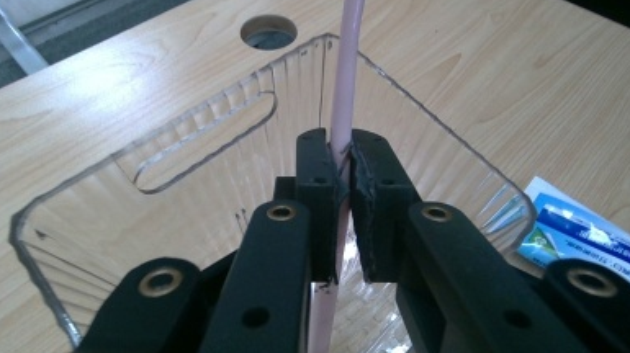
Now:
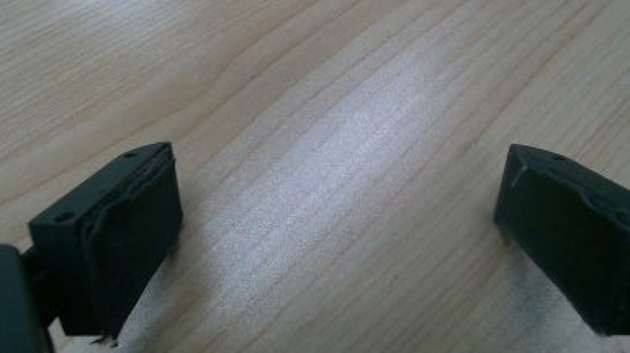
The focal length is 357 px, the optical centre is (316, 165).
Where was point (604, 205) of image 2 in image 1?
on the gripper
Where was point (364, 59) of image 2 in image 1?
out of view
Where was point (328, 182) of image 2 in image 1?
out of view
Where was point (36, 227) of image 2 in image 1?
on the gripper
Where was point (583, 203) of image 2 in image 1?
on the gripper
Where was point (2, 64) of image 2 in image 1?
out of view
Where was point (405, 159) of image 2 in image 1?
out of view
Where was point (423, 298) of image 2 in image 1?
out of view
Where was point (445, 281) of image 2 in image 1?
out of view
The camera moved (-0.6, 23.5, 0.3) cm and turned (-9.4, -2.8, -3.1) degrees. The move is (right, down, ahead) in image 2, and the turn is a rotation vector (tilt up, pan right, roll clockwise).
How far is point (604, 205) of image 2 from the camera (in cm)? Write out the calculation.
Match in image 1: it moves with the camera, so can't triangulate
Depth ~ 6.3 cm
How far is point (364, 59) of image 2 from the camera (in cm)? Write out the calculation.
Match in image 1: out of view, so can't triangulate
Depth ~ 12.4 cm
